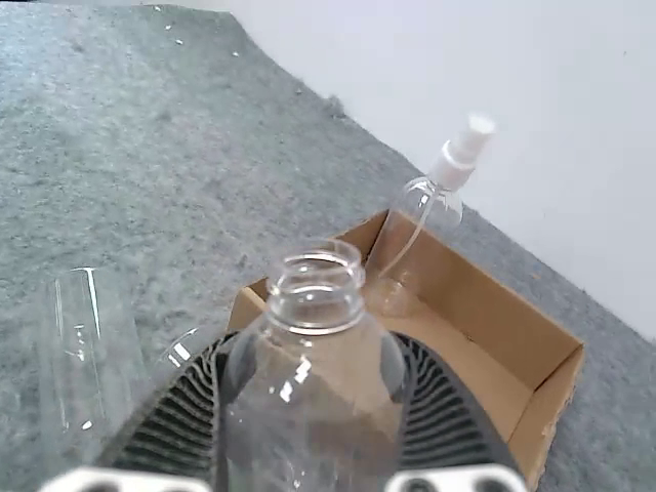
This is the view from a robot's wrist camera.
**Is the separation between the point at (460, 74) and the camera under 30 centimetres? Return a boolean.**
False

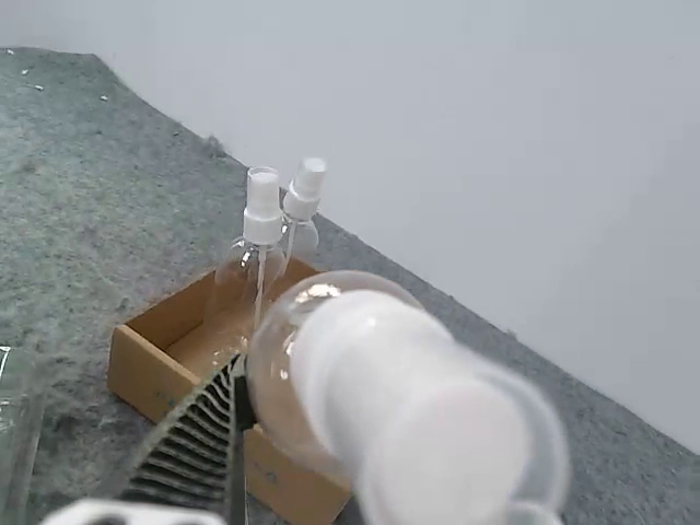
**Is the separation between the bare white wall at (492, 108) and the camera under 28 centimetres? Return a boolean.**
False

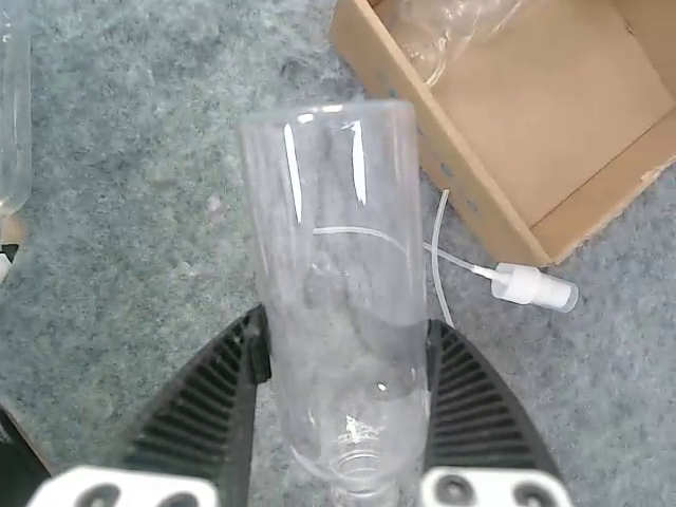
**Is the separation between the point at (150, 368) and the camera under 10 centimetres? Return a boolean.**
False

